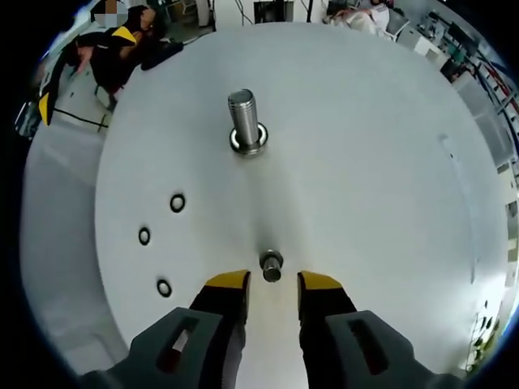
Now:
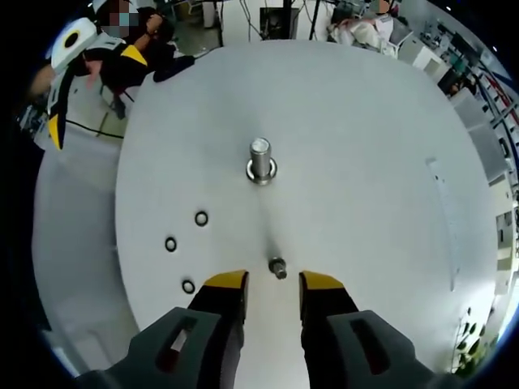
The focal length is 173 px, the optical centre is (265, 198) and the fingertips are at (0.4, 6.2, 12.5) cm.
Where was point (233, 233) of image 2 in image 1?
[215, 219]
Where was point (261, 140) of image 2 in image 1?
[243, 91]
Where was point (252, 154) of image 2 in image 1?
[233, 112]
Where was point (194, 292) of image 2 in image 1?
[173, 293]
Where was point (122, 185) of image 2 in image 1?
[103, 175]
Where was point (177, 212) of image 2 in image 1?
[152, 198]
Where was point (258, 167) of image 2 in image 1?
[243, 132]
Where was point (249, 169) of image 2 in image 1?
[233, 138]
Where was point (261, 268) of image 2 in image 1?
[251, 264]
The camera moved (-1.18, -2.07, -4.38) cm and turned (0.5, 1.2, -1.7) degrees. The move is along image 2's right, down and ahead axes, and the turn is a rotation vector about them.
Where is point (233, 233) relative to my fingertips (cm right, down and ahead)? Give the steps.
Match in image 1: (215, 219)
Lens distortion: small
With the camera's turn undone = (215, 219) rotated by (-0.5, -1.2, 1.7) degrees = (210, 219)
Disparity in x = 210 − 233 = -23 px
Pixels from centre = 210 − 265 = -55 px
Depth = (focal length × move right − pixels from centre × move ahead) ÷ disparity = (173 × (-1.18) − (-55) × (-4.38)) ÷ (-23) = (-204.14 − 240.9) ÷ (-23) = -445.04 ÷ (-23) = 19.3 cm
Right of the camera ≈ -3.7 cm
Down from the camera ≈ 4.1 cm
Offset = (right, down, depth) − fingertips = (-3.7, 4.1, 19.3) − (0.4, 6.2, 12.5) = (-4.1, -2.1, 6.8) cm
Would the fingertips close on that exact spot? no
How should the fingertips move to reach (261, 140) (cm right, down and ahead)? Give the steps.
Match in image 1: (243, 91)
Lens distortion: too large to triangulate
Estimated depth ≈ 14.7 cm
Right of the camera ≈ -0.3 cm
Down from the camera ≈ -5.1 cm
Offset = (right, down, depth) − fingertips = (-0.3, -5.1, 14.7) − (0.4, 6.2, 12.5) = (-0.7, -11.3, 2.2) cm
Would the fingertips close on that exact spot? no
